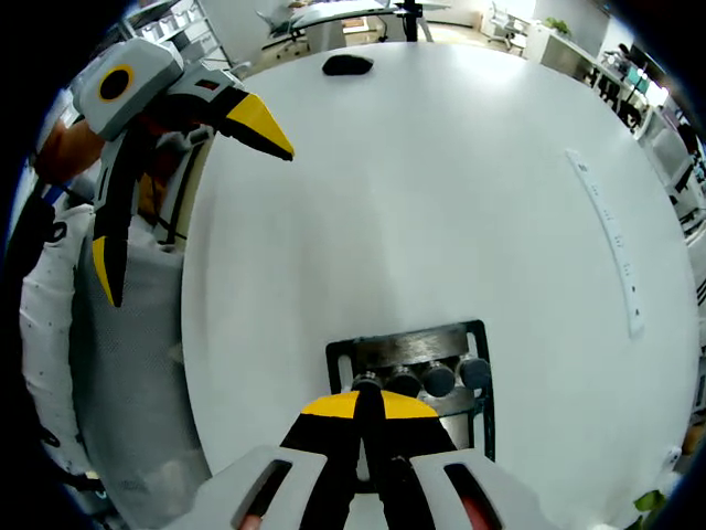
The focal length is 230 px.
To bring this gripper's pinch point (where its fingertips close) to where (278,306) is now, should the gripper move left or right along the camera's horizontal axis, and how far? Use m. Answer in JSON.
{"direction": "left", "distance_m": 0.085}

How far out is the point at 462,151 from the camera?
0.233m

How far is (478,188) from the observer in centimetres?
21.8

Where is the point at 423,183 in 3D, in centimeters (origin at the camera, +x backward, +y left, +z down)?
(-22.6, -6.2, -10.2)

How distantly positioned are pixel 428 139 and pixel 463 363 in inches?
9.91

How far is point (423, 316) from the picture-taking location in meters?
0.194

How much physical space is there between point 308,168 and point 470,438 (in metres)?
0.323

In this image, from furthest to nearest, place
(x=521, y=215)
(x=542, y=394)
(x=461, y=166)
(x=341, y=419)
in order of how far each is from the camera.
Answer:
(x=461, y=166) → (x=521, y=215) → (x=542, y=394) → (x=341, y=419)

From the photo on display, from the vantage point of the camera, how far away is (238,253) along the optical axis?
23.1 centimetres

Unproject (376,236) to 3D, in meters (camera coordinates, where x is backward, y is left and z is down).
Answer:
(-0.216, -0.012, -0.041)

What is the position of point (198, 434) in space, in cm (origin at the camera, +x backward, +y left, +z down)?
(-18.8, 20.6, 19.0)

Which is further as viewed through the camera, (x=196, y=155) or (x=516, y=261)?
(x=196, y=155)

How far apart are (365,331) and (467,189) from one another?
18.0 centimetres

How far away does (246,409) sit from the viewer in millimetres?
189

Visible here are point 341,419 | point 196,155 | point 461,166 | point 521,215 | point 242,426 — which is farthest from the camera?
point 196,155

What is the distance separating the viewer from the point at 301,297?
0.690 feet

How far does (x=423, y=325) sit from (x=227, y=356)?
19.6 cm

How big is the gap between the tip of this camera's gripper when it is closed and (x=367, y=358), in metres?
0.025

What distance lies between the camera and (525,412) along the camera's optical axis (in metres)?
0.158

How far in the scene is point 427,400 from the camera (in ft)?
0.449

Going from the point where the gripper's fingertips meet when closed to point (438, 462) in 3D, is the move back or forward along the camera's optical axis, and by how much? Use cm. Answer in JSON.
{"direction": "back", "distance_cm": 7.5}

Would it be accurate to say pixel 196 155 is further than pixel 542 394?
Yes

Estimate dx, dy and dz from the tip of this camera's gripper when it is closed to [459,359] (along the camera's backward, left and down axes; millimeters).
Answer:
(-14, -59, -10)

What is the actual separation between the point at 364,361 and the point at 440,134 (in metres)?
0.275

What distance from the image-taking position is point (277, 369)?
0.196 metres

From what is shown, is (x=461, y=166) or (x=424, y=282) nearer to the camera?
(x=424, y=282)

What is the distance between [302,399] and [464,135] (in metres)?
0.353
